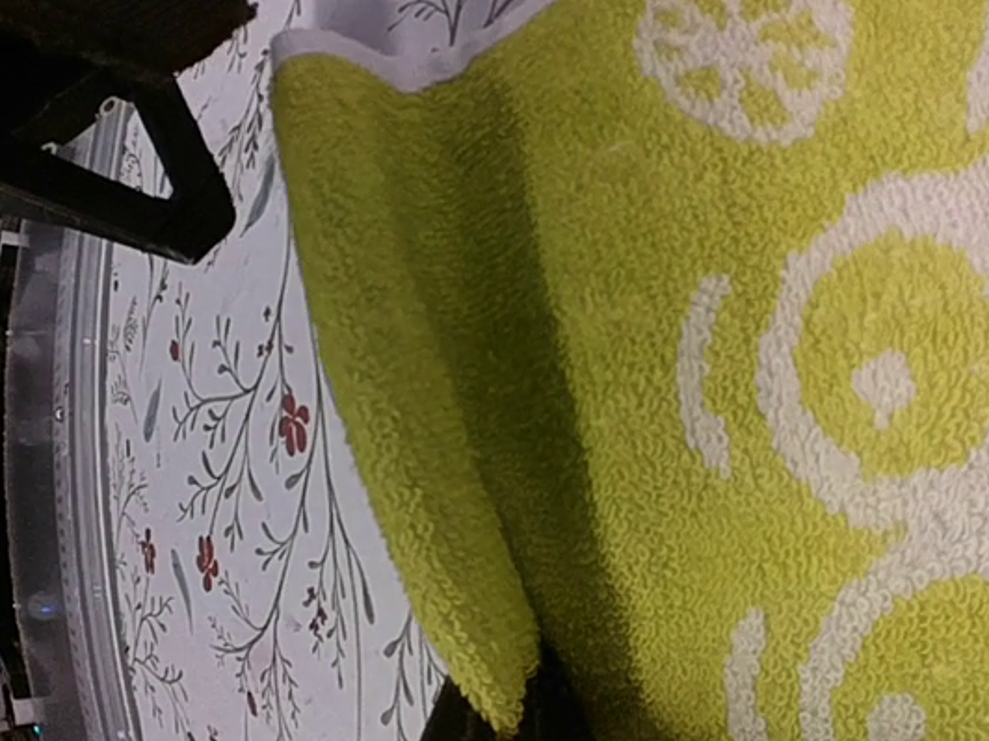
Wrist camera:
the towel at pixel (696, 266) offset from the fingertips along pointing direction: 1 centimetre
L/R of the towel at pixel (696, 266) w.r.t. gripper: right
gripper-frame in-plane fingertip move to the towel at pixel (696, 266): 23 mm to the right, 64 mm up
